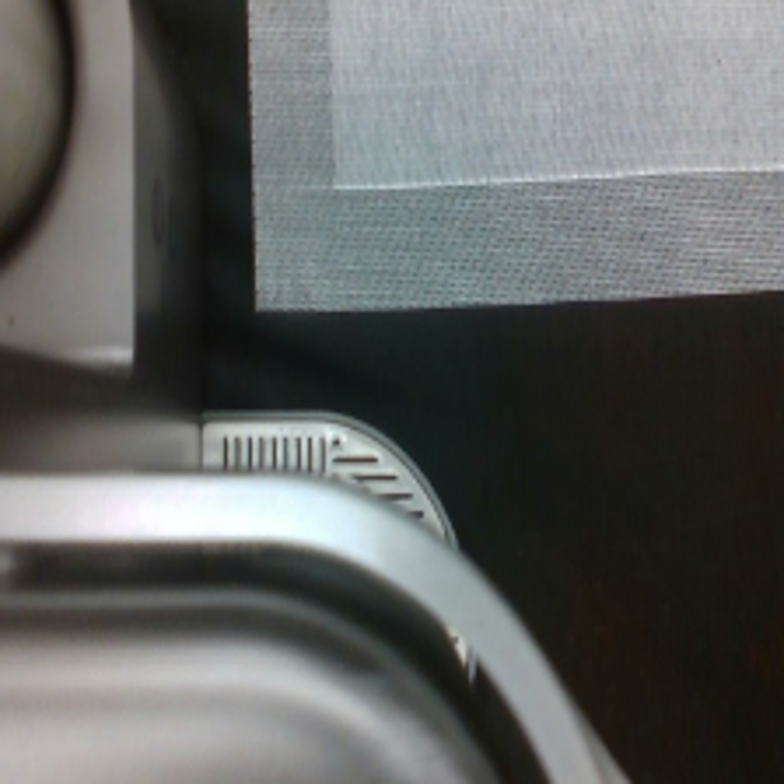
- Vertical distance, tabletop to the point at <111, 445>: 15.7 cm
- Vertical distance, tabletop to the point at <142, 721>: 30.2 cm
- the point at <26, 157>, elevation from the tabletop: 13.8 cm
